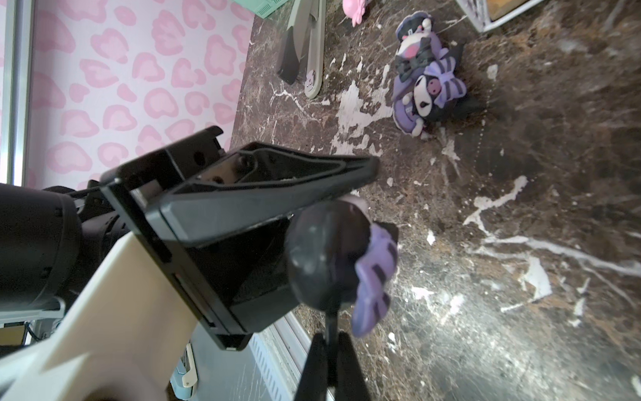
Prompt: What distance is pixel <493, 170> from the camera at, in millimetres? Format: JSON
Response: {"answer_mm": 174}

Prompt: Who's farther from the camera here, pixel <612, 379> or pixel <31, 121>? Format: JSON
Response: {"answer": "pixel <31, 121>"}

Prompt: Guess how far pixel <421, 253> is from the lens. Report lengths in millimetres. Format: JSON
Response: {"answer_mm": 212}

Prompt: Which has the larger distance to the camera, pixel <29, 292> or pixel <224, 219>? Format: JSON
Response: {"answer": "pixel <29, 292>"}

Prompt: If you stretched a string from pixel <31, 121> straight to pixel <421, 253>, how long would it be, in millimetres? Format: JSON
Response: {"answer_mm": 776}

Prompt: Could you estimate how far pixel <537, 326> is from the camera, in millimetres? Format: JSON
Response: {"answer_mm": 146}

